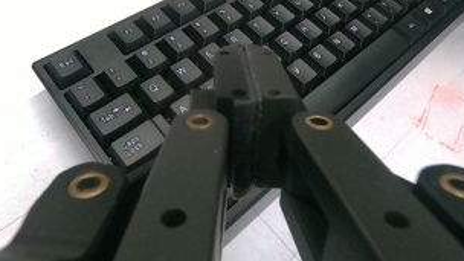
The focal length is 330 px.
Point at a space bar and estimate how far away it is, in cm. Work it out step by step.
Pixel: (333, 93)
Edge pixels: (348, 63), (367, 86)
Size in the image = √((367 - 348)² + (86 - 63)²) = 30 px
Real size ≈ 1.7 cm
Depth = focal length · real size / size in the image = 330 · 1.7 / 30 = 18.7 cm
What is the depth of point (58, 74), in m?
0.17
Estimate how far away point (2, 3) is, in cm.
21.6
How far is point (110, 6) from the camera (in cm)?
22.5
